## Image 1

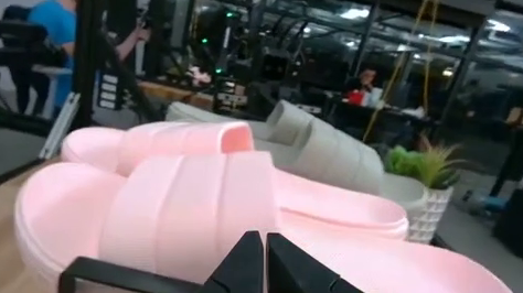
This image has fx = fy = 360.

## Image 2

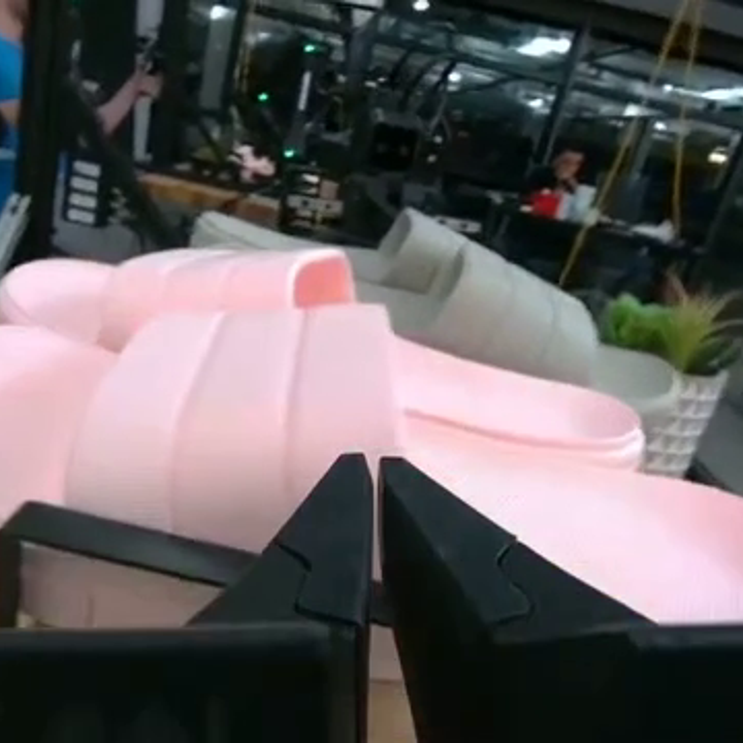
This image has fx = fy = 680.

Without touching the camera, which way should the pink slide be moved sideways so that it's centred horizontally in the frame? left
